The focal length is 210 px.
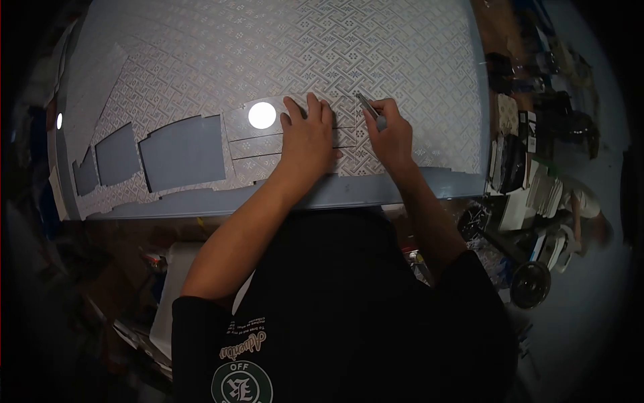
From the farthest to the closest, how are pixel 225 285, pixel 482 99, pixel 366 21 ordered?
1. pixel 482 99
2. pixel 366 21
3. pixel 225 285

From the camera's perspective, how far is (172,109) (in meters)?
0.348

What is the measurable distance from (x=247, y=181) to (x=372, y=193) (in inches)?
10.89

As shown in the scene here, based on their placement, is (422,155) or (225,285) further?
(422,155)

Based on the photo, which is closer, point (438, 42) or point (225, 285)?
point (225, 285)

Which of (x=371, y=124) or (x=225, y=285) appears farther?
(x=371, y=124)

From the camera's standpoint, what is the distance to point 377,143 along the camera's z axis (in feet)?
1.150

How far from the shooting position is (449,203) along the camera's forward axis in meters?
1.513

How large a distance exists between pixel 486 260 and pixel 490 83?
7.117 ft

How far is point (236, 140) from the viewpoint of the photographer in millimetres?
390

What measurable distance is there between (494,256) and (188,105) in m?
2.781

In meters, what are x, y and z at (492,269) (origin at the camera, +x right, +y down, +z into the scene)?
(2.030, 0.839, 1.728)

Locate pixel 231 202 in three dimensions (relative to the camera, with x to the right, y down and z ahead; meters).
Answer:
(-0.205, 0.009, 0.436)

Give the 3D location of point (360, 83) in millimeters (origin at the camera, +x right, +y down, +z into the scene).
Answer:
(77, -234, 366)

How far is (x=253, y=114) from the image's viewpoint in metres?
1.475

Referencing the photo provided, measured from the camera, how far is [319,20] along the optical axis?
31.1cm

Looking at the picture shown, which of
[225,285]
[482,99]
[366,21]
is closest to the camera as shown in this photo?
[225,285]

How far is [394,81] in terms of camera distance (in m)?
0.367

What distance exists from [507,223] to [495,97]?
3.737 ft

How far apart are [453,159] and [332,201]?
1.053 ft

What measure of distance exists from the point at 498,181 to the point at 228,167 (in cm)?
70.9

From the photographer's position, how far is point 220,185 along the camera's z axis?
41.7 centimetres

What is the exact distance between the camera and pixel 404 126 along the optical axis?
31.5 centimetres
